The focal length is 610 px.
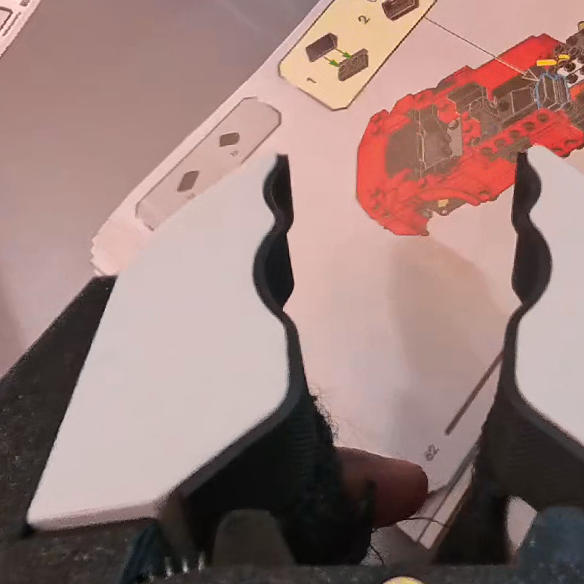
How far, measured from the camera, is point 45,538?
0.07 metres

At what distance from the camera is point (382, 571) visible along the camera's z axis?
57 mm

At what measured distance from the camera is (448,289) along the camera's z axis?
0.560ft

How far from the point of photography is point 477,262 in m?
0.17

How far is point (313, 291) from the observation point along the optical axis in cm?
18.1

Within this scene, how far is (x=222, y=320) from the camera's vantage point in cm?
8.9

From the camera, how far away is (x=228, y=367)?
0.08 m

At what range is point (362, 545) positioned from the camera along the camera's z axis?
156mm

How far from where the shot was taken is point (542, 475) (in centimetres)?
7.1
